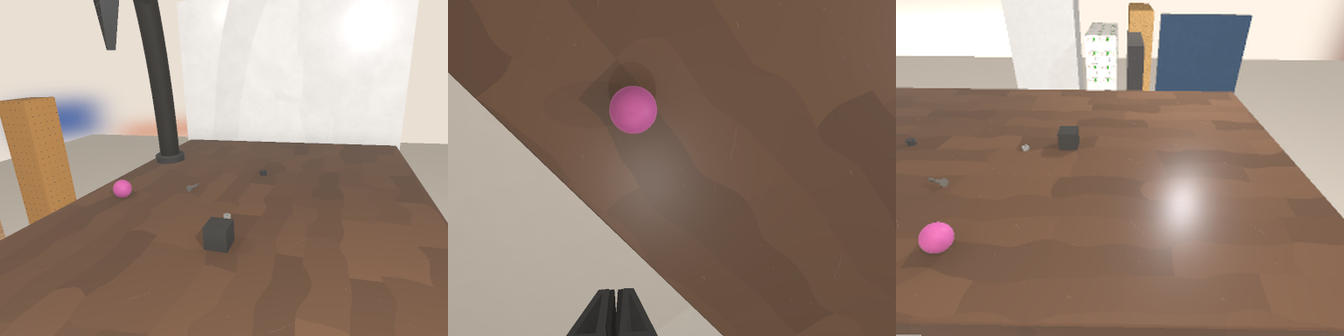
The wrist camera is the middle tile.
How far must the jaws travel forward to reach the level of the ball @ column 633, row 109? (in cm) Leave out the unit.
27.0
